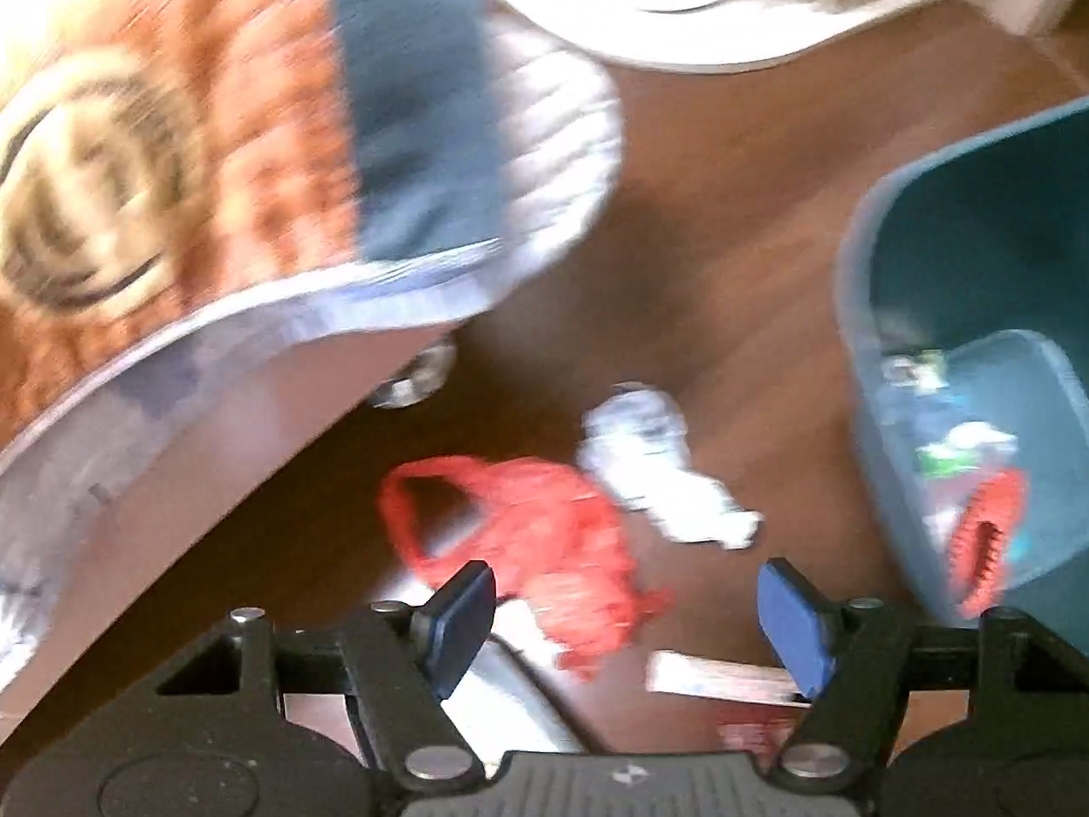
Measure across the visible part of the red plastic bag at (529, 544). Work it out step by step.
Physical span ≈ 19.6 cm
Opposite edges: (401, 465), (646, 616)
Span in pixels = √((646 - 401)² + (616 - 465)²) = 288 px
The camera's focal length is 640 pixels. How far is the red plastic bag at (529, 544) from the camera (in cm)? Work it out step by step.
Depth = focal length · physical span / span in pixels = 640 · 19.6 / 288 = 43.6 cm
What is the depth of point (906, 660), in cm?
8.1
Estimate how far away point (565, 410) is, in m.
0.442
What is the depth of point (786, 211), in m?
0.500
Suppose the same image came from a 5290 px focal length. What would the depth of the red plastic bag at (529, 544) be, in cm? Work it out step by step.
Depth = focal length · physical span / span in pixels = 5290 · 19.6 / 288 = 360.0 cm
